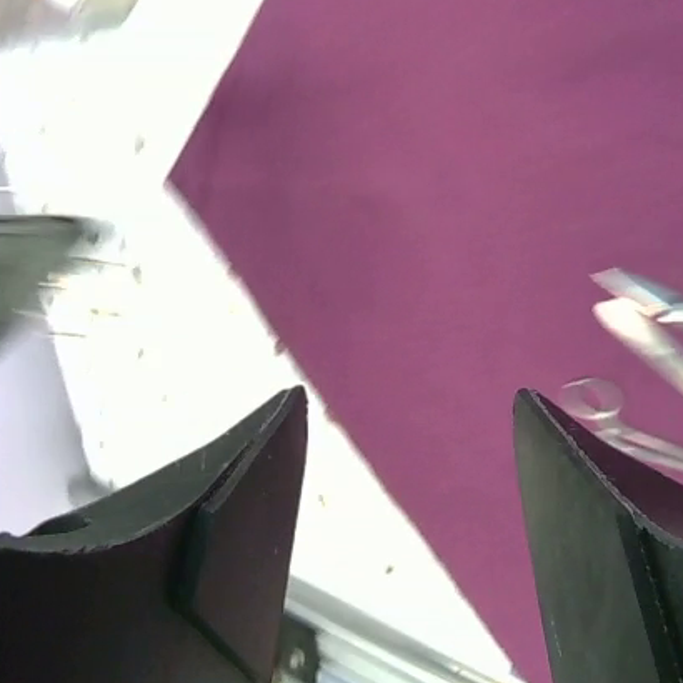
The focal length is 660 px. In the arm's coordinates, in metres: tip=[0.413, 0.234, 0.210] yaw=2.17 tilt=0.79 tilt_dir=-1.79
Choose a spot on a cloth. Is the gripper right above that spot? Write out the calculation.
Cloth: at (473, 114)
Where the gripper would land: (652, 249)
Gap right in the picture ≈ -0.094 m
Gap up in the picture ≈ 0.058 m
Picture right, in the arm's axes = (cos(yaw), sin(yaw)) = (cos(2.17), sin(2.17)) = (-0.564, 0.826)
Picture up, in the arm's axes = (-sin(yaw), cos(yaw)) = (-0.826, -0.564)
Move = gap right × picture right + gap up × picture up = -0.094 × (-0.564, 0.826) + 0.058 × (-0.826, -0.564) = (0.005, -0.110) m
New position = tip + move = (0.413, 0.234) + (0.005, -0.110) = (0.418, 0.124) m
Distance to move = √(0.005² + (-0.110)²) = 0.110 m
Lined up (within 0.02 m)? 0.110 ≥ 0.02, so no
